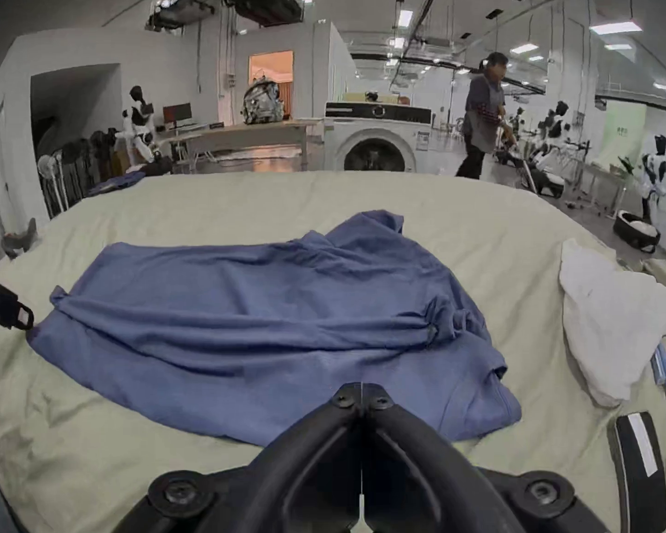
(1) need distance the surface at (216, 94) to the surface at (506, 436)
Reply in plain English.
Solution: They're about 6.65 m apart.
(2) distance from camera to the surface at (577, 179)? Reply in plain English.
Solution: Its depth is about 3.62 m.
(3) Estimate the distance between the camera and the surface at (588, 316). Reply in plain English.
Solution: I'd estimate 0.22 m.
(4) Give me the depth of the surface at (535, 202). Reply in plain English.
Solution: The surface at (535, 202) sits about 0.71 m away.
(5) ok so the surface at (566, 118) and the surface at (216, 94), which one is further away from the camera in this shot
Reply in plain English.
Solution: The surface at (216, 94) is the farther one.
